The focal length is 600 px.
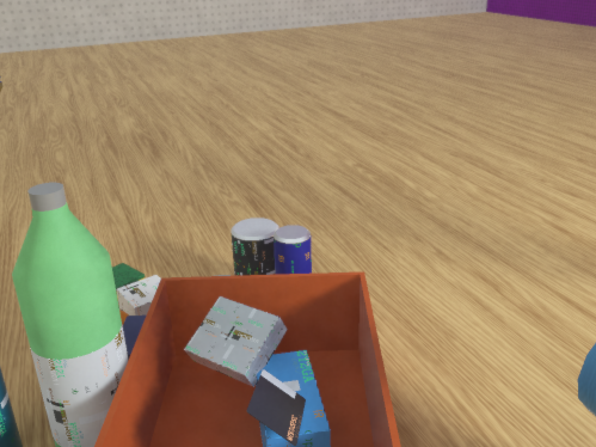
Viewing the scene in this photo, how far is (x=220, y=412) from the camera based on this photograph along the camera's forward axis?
2.343 feet

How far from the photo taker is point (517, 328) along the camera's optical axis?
2.782 feet

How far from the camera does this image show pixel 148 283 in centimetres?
88.6

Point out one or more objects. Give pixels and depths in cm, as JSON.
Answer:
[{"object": "box", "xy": [235, 340], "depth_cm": 66.9}, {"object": "card", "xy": [277, 406], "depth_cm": 57.1}, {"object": "bottle", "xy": [69, 323], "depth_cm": 55.6}]

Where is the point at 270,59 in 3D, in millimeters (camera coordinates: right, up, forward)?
(-131, 780, 2803)

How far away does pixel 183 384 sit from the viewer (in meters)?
0.76

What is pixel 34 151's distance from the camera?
1.64 metres

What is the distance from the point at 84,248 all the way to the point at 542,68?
232.7cm

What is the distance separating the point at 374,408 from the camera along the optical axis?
2.104ft

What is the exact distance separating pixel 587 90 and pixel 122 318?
1885 millimetres

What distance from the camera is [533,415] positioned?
2.288 feet

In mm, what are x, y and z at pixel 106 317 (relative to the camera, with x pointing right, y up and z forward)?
(-184, -90, 581)

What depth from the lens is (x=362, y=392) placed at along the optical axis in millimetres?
737
